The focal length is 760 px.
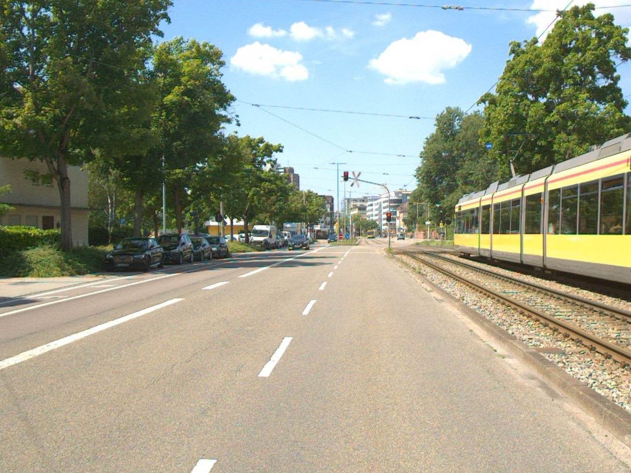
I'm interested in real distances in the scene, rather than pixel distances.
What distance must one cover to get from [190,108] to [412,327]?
3580 centimetres

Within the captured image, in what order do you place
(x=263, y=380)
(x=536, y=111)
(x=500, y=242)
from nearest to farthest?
(x=263, y=380) → (x=500, y=242) → (x=536, y=111)

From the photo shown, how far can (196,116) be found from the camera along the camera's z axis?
150 ft

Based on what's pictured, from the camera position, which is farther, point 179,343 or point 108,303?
point 108,303

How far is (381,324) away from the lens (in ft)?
41.6

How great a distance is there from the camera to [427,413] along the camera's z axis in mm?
6397

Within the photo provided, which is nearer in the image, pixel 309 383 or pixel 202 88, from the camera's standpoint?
pixel 309 383

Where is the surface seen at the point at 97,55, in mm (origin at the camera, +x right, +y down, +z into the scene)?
(-9647, -7666, 34709)

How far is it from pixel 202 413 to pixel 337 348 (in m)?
3.81

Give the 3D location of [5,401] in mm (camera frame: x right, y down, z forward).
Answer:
(-2774, 1409, 7079)

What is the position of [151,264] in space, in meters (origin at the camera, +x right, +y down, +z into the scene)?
(-7.41, 1.22, 35.37)

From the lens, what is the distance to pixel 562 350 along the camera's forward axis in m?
9.38

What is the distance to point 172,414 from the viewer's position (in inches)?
257

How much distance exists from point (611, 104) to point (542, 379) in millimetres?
54153

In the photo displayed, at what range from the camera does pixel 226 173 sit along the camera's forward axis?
56.7 metres

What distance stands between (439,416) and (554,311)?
29.9ft

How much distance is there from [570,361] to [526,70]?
46364mm

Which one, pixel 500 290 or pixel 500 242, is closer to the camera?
pixel 500 290

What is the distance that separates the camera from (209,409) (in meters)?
6.55

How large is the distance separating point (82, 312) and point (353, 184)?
49475mm

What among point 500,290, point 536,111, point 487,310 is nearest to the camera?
point 487,310

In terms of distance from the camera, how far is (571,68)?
51022mm

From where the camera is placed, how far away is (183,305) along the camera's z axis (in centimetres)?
1596
